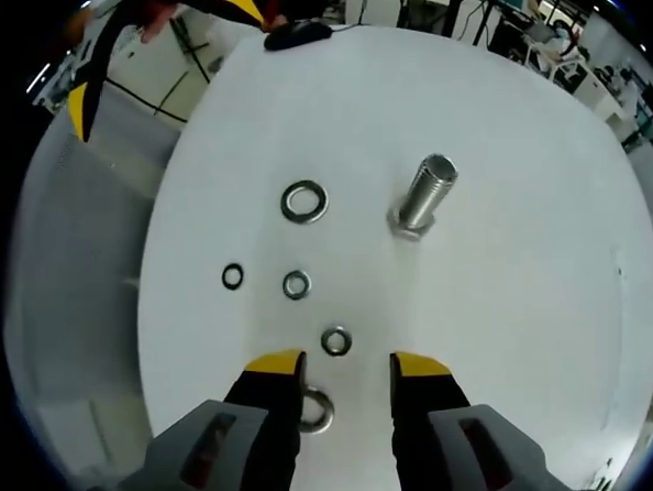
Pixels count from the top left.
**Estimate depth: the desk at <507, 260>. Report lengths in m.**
0.142 m

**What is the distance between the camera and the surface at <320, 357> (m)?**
0.133 m

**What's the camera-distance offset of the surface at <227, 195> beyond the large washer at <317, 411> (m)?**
0.054 m

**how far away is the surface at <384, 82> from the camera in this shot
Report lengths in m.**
0.212 m

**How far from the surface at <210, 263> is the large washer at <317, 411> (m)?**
0.126 m

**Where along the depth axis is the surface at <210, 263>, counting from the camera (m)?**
0.157 m

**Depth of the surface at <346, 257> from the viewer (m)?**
0.152 m

